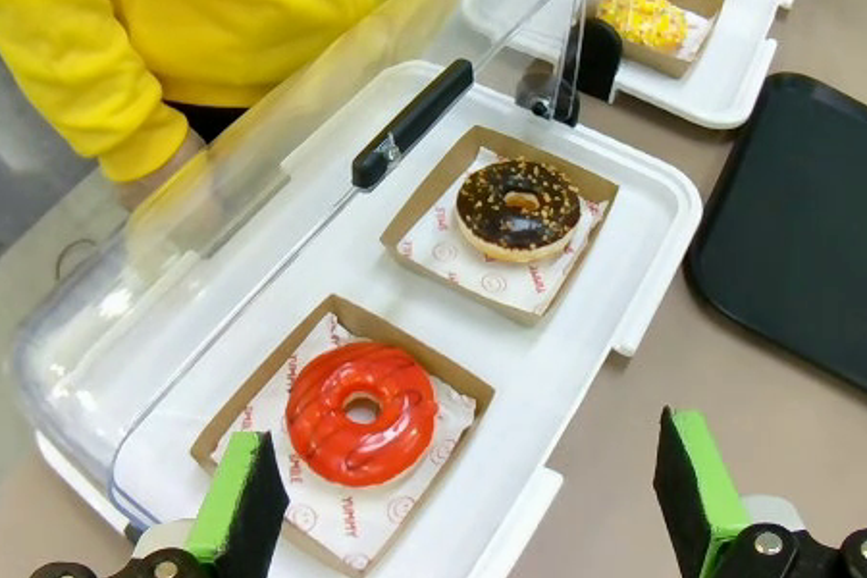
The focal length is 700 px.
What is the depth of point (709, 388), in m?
0.45
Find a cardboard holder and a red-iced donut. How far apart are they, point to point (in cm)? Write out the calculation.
Cardboard holder: pixel (596, 187), depth ≈ 53.9 cm
Red-iced donut: pixel (351, 451), depth ≈ 38.4 cm
Offset across the image ≈ 24.0 cm
Depth offset = 53.9 - 38.4 = 15.5 cm
Straight-line distance = √(offset across the image² + depth offset²) = √(24.0² + 15.5²) = 28.6 cm
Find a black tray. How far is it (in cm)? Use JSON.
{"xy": [831, 245], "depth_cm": 52.8}
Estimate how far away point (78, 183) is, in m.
1.83
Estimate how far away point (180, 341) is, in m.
0.47
